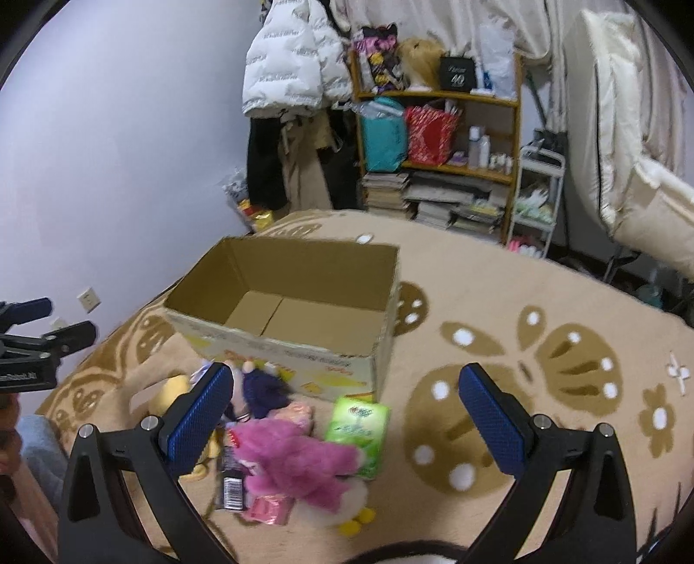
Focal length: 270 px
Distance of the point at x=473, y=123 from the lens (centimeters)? 94.7
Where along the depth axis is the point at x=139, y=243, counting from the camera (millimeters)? 904
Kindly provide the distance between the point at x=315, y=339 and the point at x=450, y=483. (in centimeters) 23.3
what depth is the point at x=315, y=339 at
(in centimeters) 33.6
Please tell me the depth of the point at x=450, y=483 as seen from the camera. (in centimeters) 18.7
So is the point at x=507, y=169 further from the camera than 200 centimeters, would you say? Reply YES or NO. NO.
